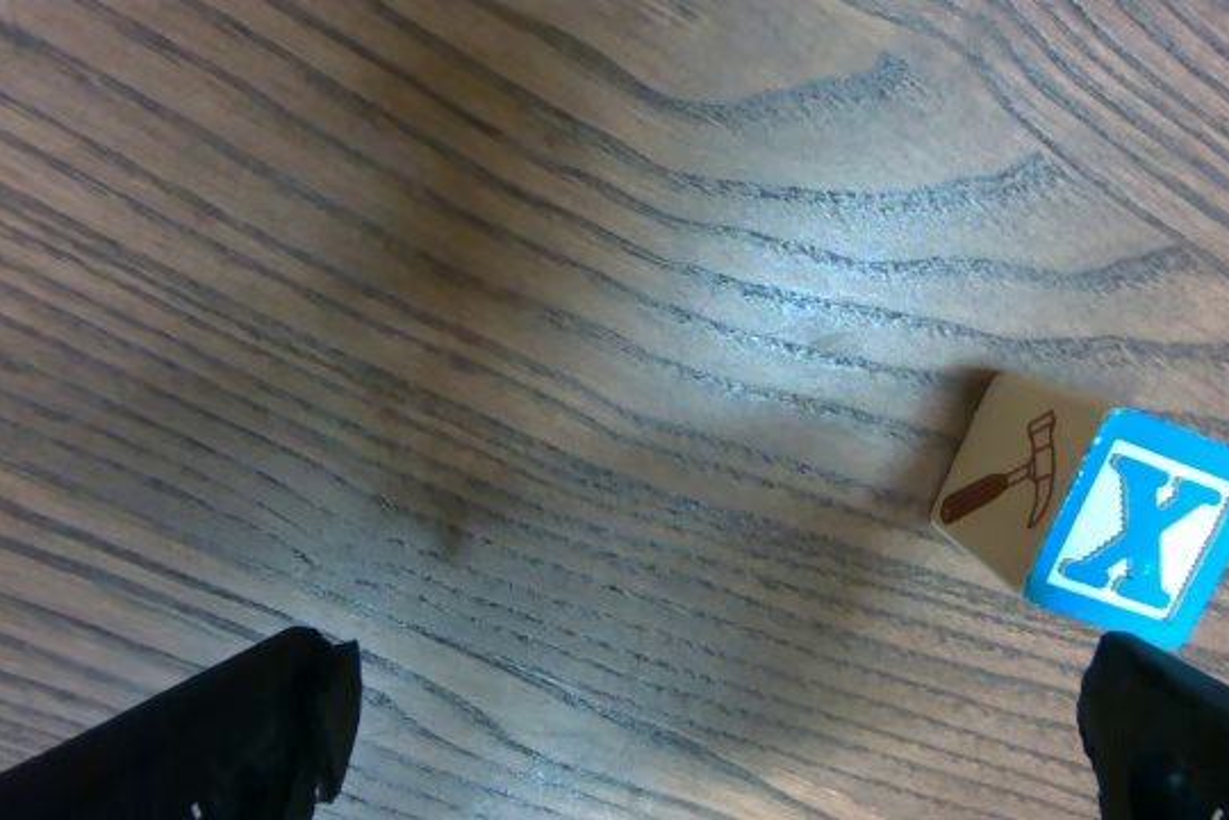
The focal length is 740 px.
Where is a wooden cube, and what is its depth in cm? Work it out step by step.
Position in the image: (1095, 502)
Edge pixels: (1054, 608), (1136, 413)
Size in the image = sqrt((1136 - 1054)**2 + (608 - 413)**2) = 212 px
Physical size ~ 3.0 cm
Distance = focal length * physical size / size in the image = 740 * 3.0 / 212 = 10.5 cm
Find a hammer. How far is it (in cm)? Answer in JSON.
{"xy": [975, 497], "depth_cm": 12.4}
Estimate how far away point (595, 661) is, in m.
0.133
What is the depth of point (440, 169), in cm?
11.3
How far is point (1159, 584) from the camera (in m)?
0.108
